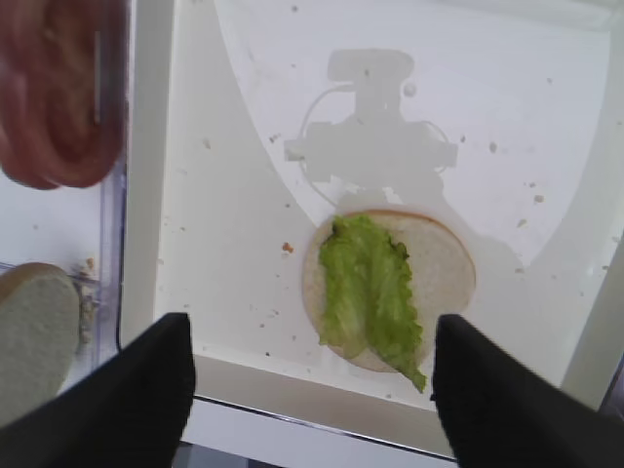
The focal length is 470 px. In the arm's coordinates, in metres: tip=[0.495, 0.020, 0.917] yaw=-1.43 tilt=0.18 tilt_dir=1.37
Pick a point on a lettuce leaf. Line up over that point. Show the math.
Lettuce leaf: pixel (369, 309)
Where the gripper would land: (357, 202)
Error right in the image ≈ 0.009 m
Error up in the image ≈ -0.049 m
Image right, in the arm's axes = (cos(yaw), sin(yaw)) = (cos(-1.43), sin(-1.43)) = (0.140, -0.990)
Image up, in the arm's axes = (-sin(yaw), cos(yaw)) = (0.990, 0.140)
Move = error right * image right + error up * image up = 0.009 * (0.140, -0.990) + (-0.049) * (0.990, 0.140) = (-0.047, -0.016) m
Goal = tip + move = (0.495, 0.020) + (-0.047, -0.016) = (0.448, 0.004) m
Length of the move = sqrt((-0.047)^2 + (-0.016)^2) = 0.050 m
Already lined up (within 0.02 m)? 0.050 >= 0.02, so no
